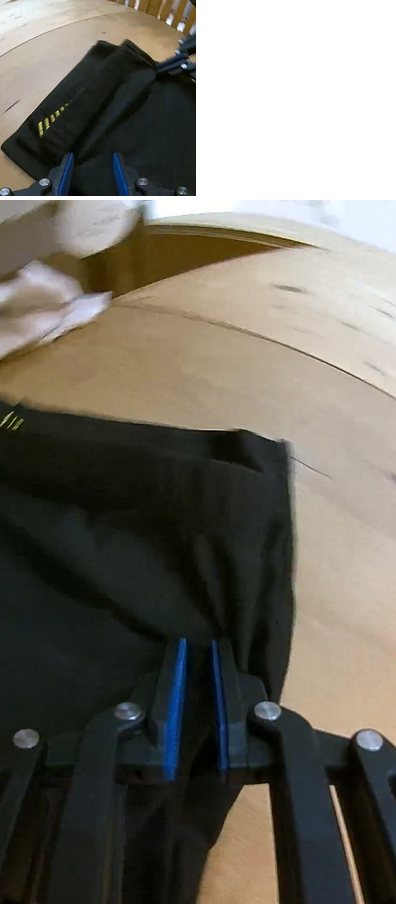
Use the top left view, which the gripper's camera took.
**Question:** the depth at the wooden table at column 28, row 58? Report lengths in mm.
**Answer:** 198 mm

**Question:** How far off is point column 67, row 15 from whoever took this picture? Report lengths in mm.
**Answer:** 336 mm

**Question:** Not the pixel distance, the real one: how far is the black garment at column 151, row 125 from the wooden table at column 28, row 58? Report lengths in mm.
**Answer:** 209 mm

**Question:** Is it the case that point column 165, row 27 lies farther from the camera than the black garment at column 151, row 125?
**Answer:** yes

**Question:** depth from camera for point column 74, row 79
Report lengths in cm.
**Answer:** 17.6 cm

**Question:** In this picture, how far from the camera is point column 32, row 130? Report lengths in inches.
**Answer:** 5.0 in

